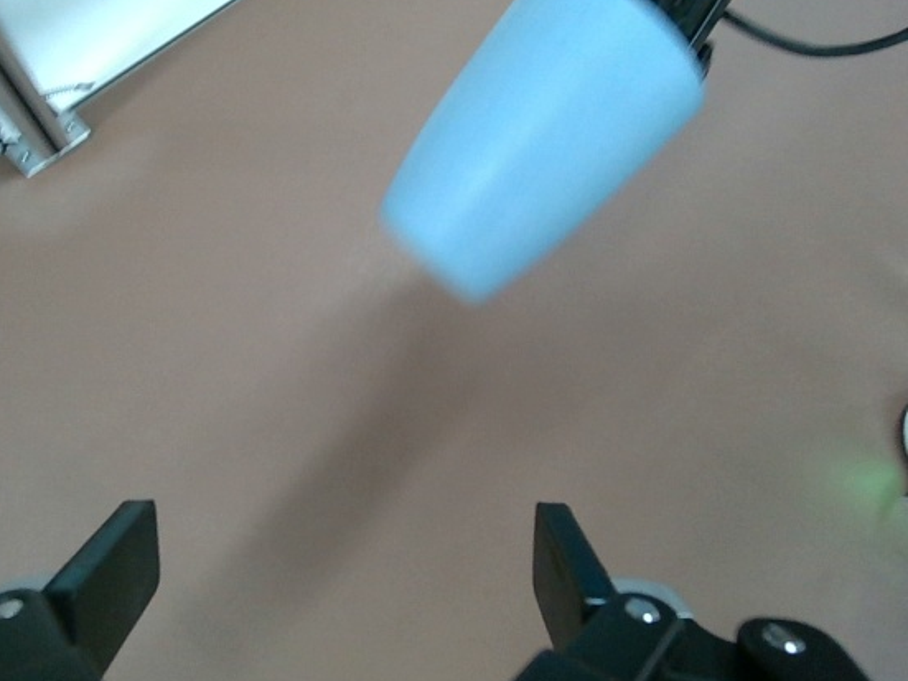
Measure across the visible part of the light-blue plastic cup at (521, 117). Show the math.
True size ≈ 9.6 cm
Endpoints: (467, 65), (606, 199)
Apparent size = √((606 − 467)² + (199 − 65)²) = 193 px
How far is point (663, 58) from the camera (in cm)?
28.1
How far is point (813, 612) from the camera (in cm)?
68.6
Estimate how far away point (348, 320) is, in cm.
69.9
